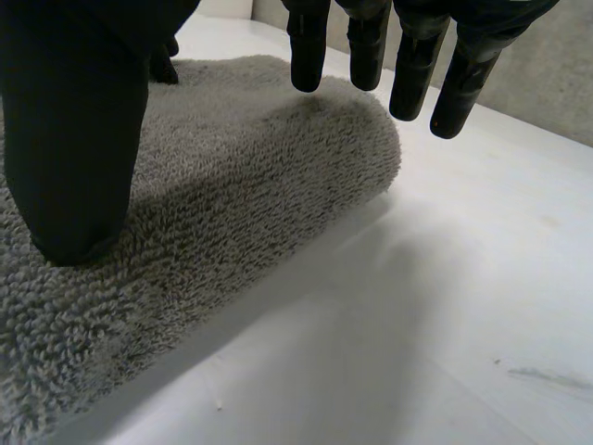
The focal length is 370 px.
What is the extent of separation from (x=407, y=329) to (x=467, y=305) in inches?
1.62

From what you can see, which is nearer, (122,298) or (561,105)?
(122,298)

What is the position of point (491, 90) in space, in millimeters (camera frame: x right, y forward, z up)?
(320, 584, 208)

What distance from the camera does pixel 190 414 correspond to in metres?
0.110

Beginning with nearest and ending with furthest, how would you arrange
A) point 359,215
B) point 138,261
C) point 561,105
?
point 138,261, point 359,215, point 561,105

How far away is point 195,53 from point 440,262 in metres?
0.422

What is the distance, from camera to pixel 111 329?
95 millimetres

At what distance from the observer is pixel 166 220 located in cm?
11.1

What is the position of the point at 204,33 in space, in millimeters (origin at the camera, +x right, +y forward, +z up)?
(-146, 595, 304)

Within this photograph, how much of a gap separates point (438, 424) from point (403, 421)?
13 mm

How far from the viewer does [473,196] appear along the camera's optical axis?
0.280 m

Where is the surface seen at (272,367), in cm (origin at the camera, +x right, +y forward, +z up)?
(-0.7, 12.9, -5.2)

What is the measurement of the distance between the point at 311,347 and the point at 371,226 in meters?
0.098

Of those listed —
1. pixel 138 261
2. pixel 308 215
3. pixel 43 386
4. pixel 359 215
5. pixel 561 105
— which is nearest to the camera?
pixel 43 386

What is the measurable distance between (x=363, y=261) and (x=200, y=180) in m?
0.101

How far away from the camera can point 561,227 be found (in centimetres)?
26.6

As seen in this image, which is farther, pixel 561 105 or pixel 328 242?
pixel 561 105

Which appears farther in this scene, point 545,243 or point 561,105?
point 561,105

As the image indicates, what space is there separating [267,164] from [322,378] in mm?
80

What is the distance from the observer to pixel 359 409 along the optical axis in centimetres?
12.3

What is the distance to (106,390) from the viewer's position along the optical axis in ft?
0.345

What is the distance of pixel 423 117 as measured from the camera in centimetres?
43.7

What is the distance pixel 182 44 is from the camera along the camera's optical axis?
50.1cm
